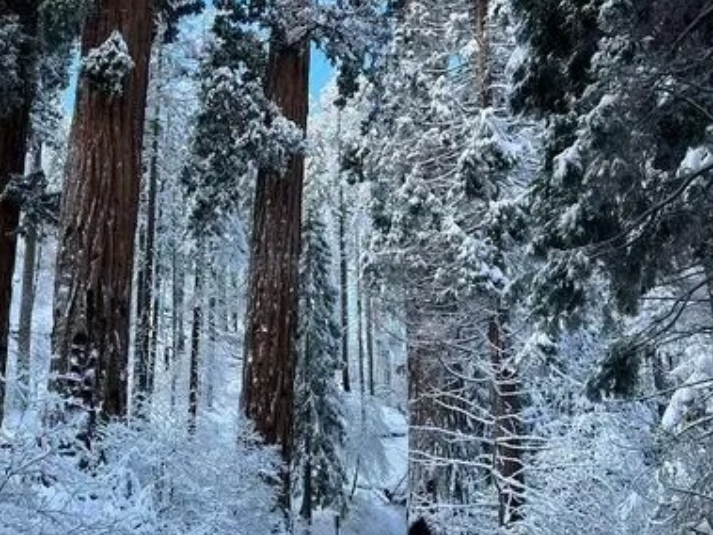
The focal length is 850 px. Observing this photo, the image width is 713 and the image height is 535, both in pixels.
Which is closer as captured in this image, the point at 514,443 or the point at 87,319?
the point at 87,319

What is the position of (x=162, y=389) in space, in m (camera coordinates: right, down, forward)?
(-9.76, 6.11, 41.96)

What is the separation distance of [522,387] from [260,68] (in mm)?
6995

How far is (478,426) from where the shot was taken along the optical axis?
17.6m

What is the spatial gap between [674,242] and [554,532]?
562cm

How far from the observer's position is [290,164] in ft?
50.5

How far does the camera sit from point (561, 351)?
45.6 feet

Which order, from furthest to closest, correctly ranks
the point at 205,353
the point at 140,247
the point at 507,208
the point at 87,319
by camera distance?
the point at 205,353
the point at 140,247
the point at 507,208
the point at 87,319

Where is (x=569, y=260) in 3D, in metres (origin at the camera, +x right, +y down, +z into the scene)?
(1.97, -0.06, 8.30)

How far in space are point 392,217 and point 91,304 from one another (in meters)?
9.40

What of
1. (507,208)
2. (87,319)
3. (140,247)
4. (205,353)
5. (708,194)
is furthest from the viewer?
(205,353)

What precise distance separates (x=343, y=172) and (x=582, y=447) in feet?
32.4

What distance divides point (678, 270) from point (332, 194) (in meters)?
42.7

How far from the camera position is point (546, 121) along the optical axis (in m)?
9.31

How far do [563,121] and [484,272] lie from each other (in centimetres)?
571

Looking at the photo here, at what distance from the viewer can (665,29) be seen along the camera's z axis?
7.26 m

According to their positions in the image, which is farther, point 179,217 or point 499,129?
point 179,217

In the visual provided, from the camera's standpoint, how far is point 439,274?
14795 mm

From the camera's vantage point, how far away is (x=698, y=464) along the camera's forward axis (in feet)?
29.4

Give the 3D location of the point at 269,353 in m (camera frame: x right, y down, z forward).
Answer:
(-1.57, 1.54, 15.26)

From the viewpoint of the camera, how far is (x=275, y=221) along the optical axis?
15.4 meters

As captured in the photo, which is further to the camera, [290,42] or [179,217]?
[179,217]

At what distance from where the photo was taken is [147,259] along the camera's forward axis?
28105 mm
